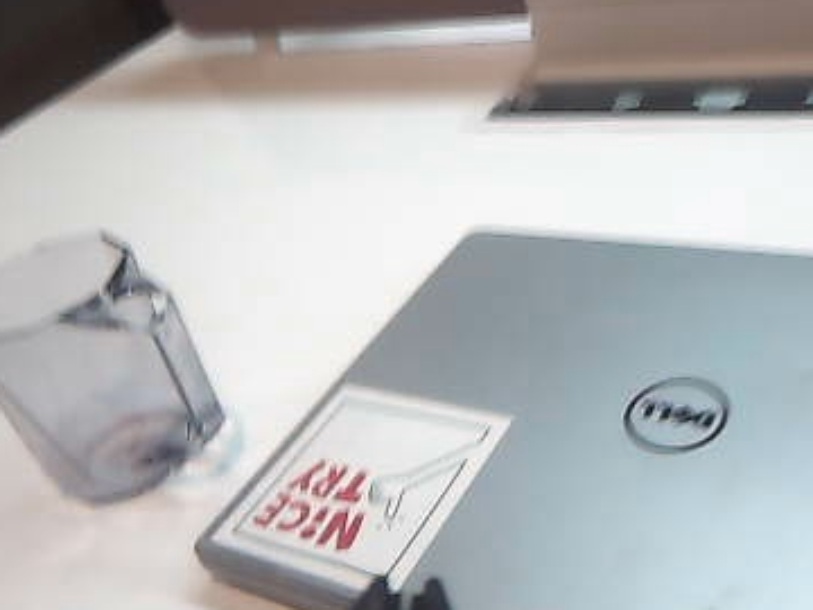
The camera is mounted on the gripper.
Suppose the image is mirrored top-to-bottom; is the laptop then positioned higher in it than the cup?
Yes.

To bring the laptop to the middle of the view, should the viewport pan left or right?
Right.

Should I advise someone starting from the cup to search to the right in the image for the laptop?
Yes.

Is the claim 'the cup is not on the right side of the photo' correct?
Yes.

